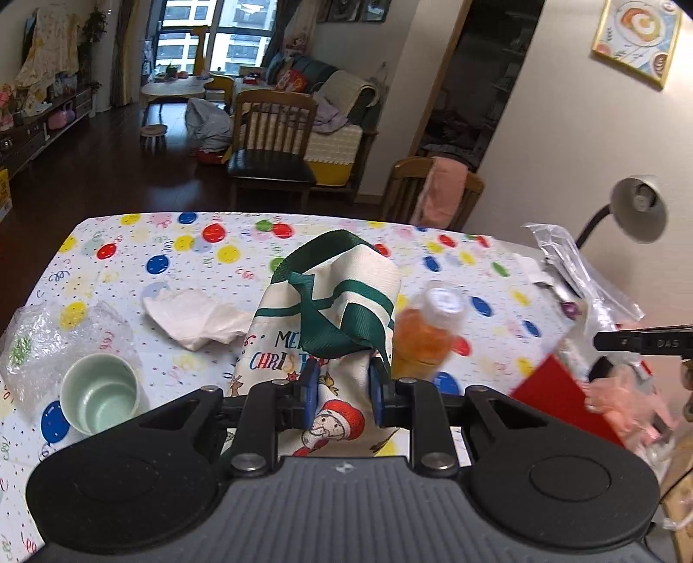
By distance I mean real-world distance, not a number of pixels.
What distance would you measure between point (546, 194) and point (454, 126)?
8.787 feet

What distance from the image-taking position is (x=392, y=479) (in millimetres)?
52

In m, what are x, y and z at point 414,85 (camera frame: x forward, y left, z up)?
(1.766, -0.458, 1.305)

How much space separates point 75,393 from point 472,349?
0.53m

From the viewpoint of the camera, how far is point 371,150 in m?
2.04

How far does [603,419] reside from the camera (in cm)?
28.7

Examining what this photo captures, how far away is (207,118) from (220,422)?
2.45m

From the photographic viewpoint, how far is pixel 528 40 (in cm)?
191.8

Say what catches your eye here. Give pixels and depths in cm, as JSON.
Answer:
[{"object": "crumpled white tissue", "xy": [195, 318], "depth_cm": 37.5}, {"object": "pale green cup", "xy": [100, 392], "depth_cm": 25.1}, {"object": "bench", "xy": [130, 243], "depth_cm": 45.1}]

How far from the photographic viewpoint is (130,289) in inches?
15.26

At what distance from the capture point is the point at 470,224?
1.27m

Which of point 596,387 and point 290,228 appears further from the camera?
point 290,228

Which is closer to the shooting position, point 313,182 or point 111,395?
point 111,395

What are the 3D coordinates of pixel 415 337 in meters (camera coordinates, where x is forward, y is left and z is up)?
(0.257, -0.058, -0.041)

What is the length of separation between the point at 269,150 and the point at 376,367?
1782 millimetres

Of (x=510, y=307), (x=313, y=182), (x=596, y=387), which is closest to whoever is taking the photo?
(x=596, y=387)

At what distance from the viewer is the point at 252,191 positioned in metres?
1.83

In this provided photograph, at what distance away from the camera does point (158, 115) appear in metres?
2.68
